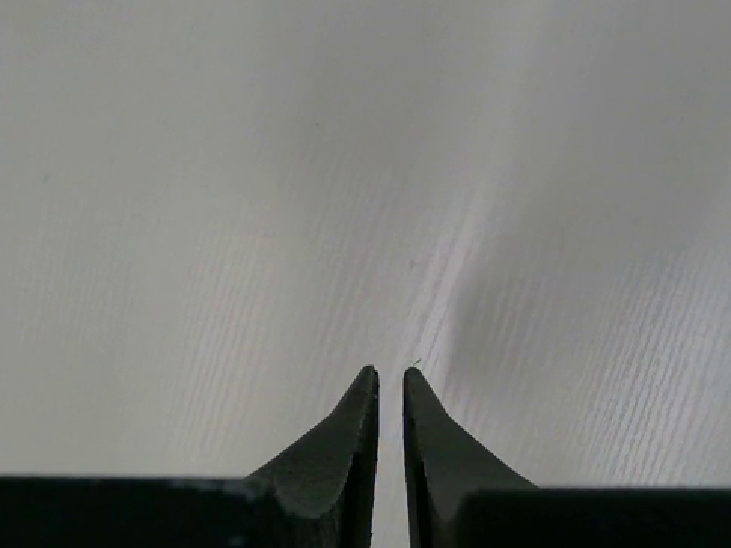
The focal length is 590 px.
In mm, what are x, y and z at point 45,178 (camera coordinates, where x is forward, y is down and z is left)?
(288, -45, 150)

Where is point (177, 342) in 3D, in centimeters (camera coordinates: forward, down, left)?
(27.5, 3.2, 8.6)

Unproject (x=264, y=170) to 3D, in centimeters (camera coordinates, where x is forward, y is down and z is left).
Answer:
(25.8, -4.4, 4.3)

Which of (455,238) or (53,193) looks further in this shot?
(53,193)

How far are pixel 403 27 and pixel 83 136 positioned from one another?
0.15 meters

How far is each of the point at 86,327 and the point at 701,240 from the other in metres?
0.27

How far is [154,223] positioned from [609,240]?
0.20 metres

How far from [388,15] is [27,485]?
238 millimetres

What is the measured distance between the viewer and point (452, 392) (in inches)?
9.51

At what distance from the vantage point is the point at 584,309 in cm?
22.6

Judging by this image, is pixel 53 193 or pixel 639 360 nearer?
pixel 639 360

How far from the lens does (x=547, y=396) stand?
23.1 cm

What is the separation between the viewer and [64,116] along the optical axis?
0.28 m

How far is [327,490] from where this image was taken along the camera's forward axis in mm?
73

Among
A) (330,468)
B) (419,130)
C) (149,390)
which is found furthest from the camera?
(149,390)

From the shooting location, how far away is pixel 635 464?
22.4 cm

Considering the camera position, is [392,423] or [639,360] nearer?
[639,360]

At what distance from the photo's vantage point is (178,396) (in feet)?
0.91

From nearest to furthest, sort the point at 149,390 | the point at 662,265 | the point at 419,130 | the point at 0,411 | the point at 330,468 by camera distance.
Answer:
the point at 330,468
the point at 662,265
the point at 419,130
the point at 149,390
the point at 0,411

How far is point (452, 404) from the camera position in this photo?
0.794ft

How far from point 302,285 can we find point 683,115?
6.45 inches

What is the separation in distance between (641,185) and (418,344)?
0.11 meters

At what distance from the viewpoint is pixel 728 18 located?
0.683 feet
